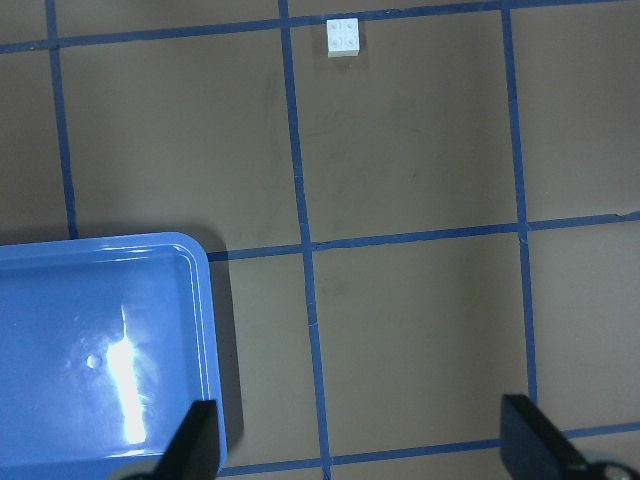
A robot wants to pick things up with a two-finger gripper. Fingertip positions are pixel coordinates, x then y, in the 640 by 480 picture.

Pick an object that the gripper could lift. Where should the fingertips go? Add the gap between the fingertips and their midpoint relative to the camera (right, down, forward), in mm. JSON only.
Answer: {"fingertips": [[317, 42], [366, 39]], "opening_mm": 53, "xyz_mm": [21, -211, 493]}

